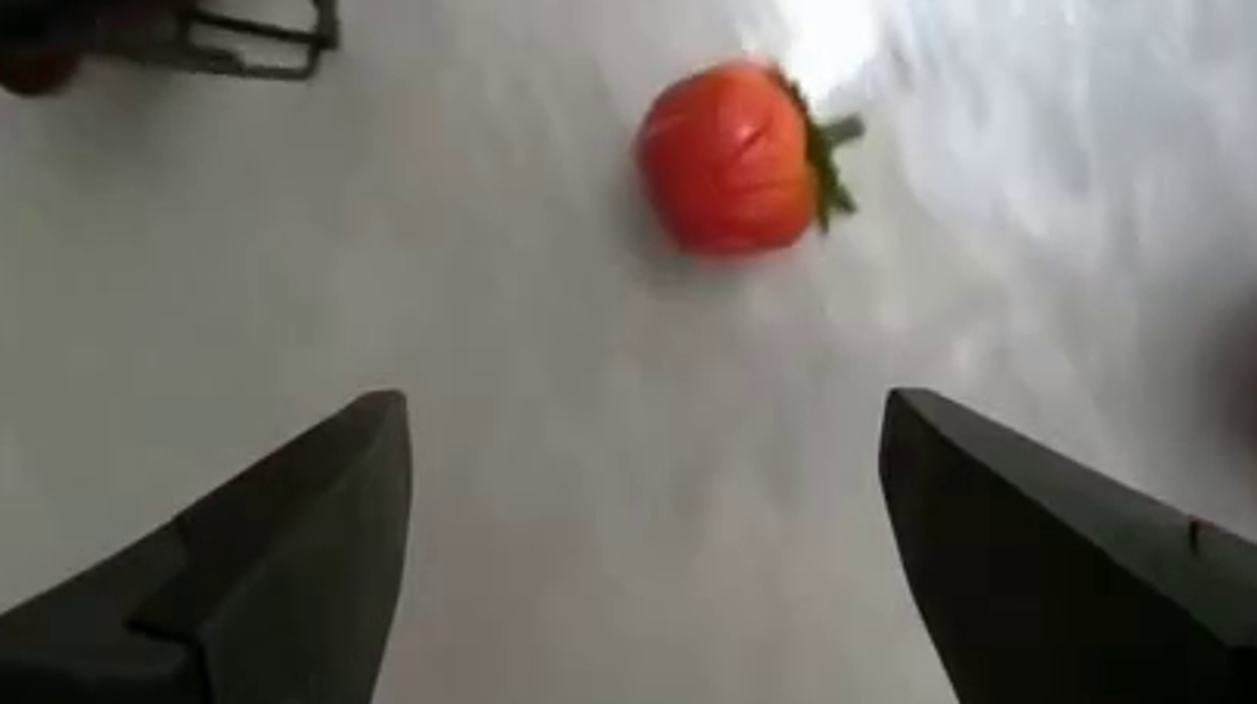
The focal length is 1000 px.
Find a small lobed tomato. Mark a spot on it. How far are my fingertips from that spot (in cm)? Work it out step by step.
Where the fingertips would meet: pixel (651, 439), depth ≈ 10.9 cm
Small lobed tomato: pixel (734, 150), depth ≈ 15.3 cm
Forward = object depth − fingertip depth = 15.3 − 10.9 = 4.4 cm
Right of the fingertips ≈ 1.7 cm
Down from the fingertips ≈ -3.7 cm
Total distance = √(forward² + right² + down²) = √(4.4² + 1.7² + (-3.7)²) = 6.0 cm
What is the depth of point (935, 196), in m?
0.177
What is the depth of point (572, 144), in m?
0.179
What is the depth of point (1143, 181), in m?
0.176
